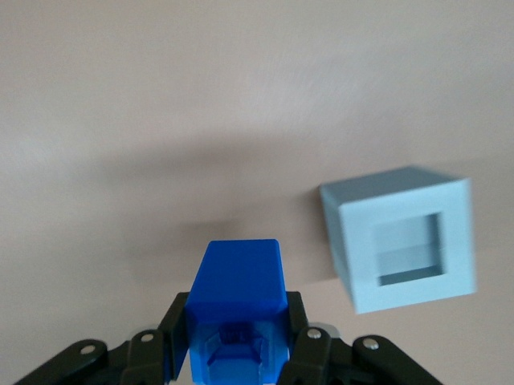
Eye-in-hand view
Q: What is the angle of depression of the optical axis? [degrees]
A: About 78 deg
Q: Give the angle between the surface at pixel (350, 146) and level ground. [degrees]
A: About 0 deg
